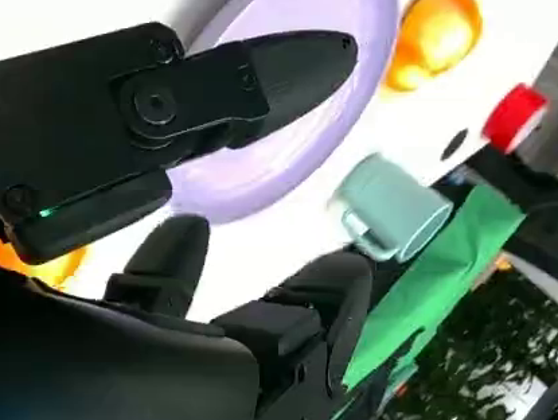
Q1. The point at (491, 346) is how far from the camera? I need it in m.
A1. Estimated at 3.974 m.

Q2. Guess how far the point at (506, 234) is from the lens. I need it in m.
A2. Roughly 1.204 m.

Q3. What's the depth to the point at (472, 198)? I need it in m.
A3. That's 1.179 m.

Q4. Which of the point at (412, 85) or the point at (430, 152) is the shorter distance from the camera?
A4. The point at (412, 85), it seems.

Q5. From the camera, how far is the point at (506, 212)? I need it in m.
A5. 1.207 m from the camera.

